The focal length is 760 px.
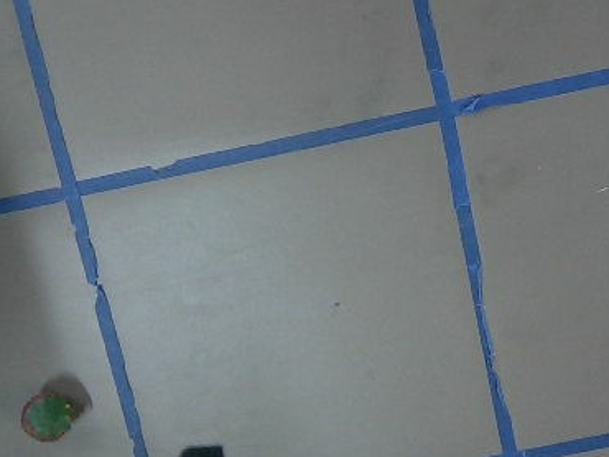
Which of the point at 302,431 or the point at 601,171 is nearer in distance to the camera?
the point at 601,171

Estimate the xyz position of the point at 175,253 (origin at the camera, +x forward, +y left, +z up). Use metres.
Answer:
(0.509, 0.082, -0.016)

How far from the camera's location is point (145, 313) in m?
0.520

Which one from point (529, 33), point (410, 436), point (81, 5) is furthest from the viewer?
point (410, 436)

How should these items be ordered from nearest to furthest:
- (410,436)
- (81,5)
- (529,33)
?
(529,33) → (81,5) → (410,436)

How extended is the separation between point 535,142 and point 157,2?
0.250m

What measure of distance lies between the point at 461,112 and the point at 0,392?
35.7 centimetres

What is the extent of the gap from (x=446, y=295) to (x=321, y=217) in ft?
0.313

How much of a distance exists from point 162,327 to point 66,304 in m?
0.064

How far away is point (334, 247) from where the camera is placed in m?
0.495

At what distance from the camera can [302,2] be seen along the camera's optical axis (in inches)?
18.34

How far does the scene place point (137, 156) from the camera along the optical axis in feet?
1.637

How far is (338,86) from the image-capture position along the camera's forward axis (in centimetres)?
47.4

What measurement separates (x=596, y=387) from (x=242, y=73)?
0.307 m

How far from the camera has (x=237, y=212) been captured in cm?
49.9

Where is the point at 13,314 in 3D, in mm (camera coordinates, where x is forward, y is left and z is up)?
(531, 189, -56)

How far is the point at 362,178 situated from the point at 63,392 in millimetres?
247

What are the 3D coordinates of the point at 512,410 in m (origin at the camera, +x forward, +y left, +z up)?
(0.503, -0.138, -0.121)

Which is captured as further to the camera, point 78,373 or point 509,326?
point 78,373

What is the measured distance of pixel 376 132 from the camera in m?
0.477

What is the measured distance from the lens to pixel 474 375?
19.73 inches

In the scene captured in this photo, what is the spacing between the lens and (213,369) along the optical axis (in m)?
0.523
